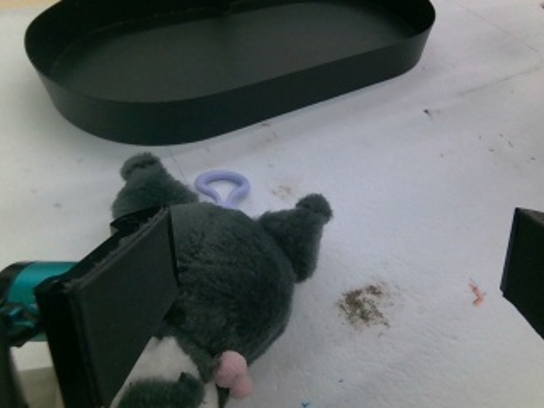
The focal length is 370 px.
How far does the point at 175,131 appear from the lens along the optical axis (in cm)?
21.4

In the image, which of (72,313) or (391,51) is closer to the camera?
(72,313)

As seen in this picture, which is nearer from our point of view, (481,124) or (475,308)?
(475,308)

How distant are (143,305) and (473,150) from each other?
0.740 ft

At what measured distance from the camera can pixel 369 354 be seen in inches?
5.88

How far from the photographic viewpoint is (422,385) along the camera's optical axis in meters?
0.142

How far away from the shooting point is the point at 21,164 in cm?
20.9

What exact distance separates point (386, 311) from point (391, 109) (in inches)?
5.94

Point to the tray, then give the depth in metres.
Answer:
(196, 119), 0.212 metres

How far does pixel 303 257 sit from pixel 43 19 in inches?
9.08

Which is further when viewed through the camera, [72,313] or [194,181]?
[194,181]

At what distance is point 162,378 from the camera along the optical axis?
0.095m

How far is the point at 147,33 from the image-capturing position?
0.294 m

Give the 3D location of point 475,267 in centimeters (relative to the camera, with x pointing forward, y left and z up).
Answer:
(17.6, -10.1, -3.2)

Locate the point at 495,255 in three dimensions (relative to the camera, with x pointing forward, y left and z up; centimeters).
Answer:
(18.0, -11.5, -2.7)

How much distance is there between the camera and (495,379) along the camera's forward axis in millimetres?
144

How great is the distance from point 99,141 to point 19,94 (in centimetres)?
7.2

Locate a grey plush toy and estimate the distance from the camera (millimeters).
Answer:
(226, 281), 113 millimeters

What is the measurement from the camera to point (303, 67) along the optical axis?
27.8 cm
